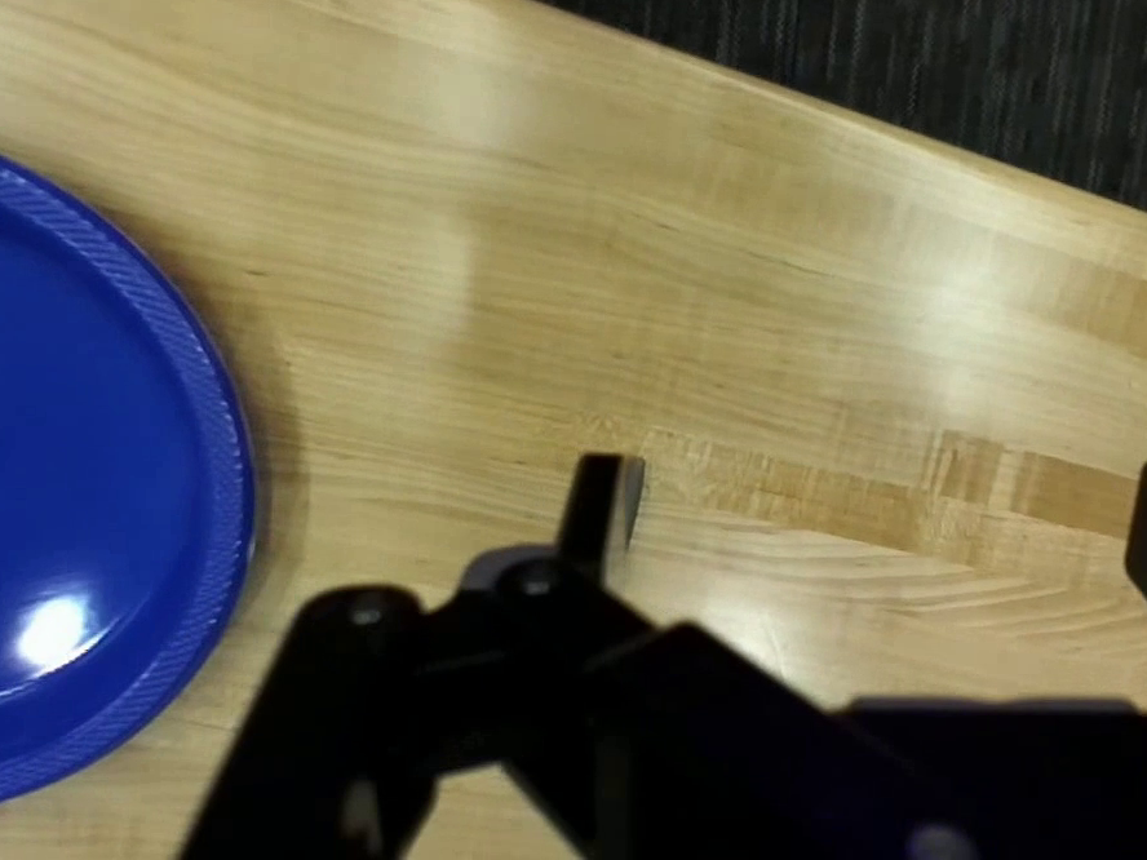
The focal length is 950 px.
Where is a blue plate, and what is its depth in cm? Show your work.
Location: (67, 477)
Opposite edges: (67, 195), (67, 774)
Size in pixels = 774 - 195 = 579 px
Real size ≈ 19.0 cm
Distance from the camera = focal length × real size / size in pixels = 950 × 19.0 / 579 = 31.2 cm
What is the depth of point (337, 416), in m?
0.330
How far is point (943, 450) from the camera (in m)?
0.375
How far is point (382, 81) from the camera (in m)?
0.312
